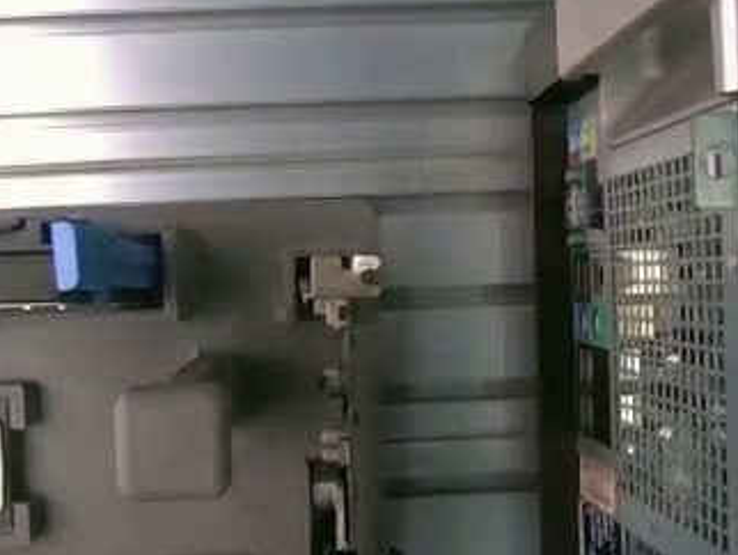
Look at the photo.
Who's farther from the camera here, the grey moulded plastic holder at pixel 173,441 or the spot at pixel 509,285?
=> spot at pixel 509,285
Tell me the distance from the viewpoint to the spot at pixel 399,471. In cm, please.
=> 38.2
How far from the grey moulded plastic holder at pixel 173,441 is the spot at pixel 509,285 in cm?
=> 19.6
The spot at pixel 475,287 — depth in cm?
=> 38.6
Depth of the spot at pixel 610,464 from the viewer in cm?
=> 33.5
So how far away from us is the spot at pixel 516,269 in this picture in cm?
=> 38.7
